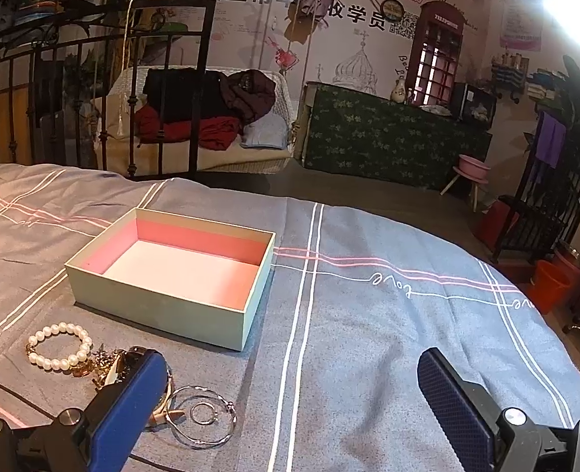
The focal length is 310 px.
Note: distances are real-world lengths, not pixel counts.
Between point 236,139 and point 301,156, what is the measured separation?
1072 millimetres

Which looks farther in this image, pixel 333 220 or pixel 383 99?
pixel 383 99

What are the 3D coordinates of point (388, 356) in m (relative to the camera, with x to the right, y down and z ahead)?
(0.100, 0.119, 0.286)

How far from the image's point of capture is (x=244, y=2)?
2.126 metres

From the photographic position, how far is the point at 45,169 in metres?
0.580

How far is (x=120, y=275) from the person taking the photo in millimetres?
331

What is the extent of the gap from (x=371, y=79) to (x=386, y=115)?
20.26 inches

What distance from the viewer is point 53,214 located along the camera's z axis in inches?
17.56

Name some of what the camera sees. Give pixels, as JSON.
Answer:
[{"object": "pearl bracelet", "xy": [60, 345]}]

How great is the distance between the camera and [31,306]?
25.6 cm

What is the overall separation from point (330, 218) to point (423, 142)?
2.469 metres

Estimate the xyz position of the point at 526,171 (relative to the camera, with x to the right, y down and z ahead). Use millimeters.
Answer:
(1332, -392, 1370)

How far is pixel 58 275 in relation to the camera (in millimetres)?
316

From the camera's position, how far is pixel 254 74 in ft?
5.874

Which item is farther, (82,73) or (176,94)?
(82,73)

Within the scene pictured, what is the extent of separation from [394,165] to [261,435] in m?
2.719

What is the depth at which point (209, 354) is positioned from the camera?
25.8 centimetres

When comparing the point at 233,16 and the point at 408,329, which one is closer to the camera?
the point at 408,329
